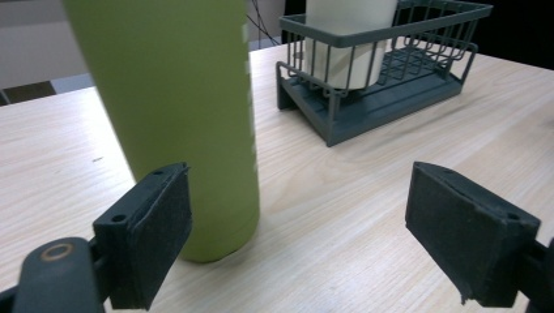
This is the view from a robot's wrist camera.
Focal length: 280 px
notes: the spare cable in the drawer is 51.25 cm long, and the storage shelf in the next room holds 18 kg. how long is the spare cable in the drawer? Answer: 51.25 cm
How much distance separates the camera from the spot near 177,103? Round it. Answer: Roughly 11 cm from the viewpoint.
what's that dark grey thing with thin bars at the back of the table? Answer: it's a small wire basket or rack.
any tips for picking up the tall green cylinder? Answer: open the fingers wide enough to go around it, then grip its sides gently so it doesn't tip over.
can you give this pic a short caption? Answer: gripper near a green cylinder on a table
